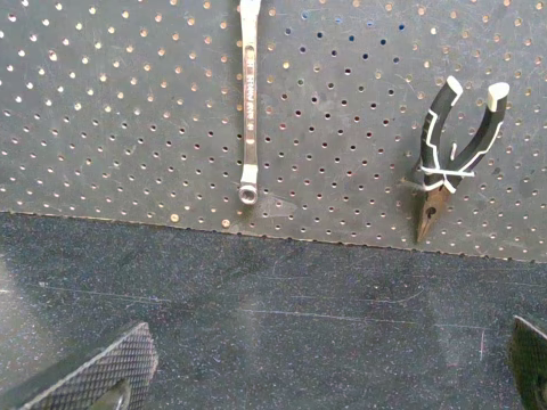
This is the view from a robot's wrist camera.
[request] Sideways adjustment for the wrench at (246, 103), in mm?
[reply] left 79
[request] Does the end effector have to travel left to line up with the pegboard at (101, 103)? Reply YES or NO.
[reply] YES
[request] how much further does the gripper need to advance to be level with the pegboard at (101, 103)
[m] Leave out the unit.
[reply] 0.243
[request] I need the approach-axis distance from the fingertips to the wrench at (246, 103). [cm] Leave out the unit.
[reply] 23.8
